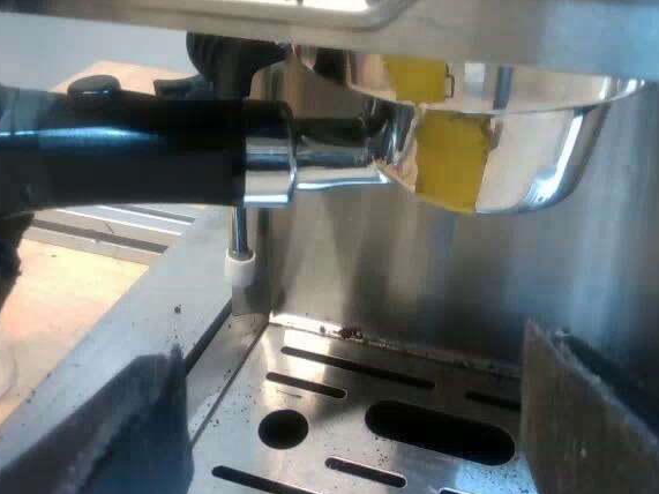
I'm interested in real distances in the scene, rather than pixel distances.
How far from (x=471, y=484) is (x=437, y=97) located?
15.9 centimetres

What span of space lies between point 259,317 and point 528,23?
0.233 m

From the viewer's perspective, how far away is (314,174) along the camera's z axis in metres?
0.206

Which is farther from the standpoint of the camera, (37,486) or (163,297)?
(163,297)

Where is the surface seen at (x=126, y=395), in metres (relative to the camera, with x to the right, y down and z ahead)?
(-0.026, 0.019, 0.092)

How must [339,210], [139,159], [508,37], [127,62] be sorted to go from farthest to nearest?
[127,62]
[339,210]
[139,159]
[508,37]

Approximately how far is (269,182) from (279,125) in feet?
0.055

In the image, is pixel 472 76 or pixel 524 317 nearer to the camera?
pixel 472 76

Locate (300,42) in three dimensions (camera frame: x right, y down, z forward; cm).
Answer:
(-0.5, -3.6, 12.6)

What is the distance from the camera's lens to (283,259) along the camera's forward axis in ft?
0.996

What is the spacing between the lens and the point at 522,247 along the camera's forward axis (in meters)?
0.266

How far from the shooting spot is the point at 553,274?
269mm

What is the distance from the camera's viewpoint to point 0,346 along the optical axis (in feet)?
1.203

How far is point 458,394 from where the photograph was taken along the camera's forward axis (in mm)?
285

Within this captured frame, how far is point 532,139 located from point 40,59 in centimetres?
60.2

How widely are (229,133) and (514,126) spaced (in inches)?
3.07

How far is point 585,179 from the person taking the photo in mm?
245

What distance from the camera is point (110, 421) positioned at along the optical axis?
0.086 m

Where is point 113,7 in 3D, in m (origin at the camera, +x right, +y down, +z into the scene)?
(-0.040, -0.045, 0.135)

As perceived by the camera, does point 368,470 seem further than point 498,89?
Yes

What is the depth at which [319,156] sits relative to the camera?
20.4 cm

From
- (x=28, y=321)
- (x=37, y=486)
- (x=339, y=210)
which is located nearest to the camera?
(x=37, y=486)

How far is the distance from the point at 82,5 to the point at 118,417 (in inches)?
3.38
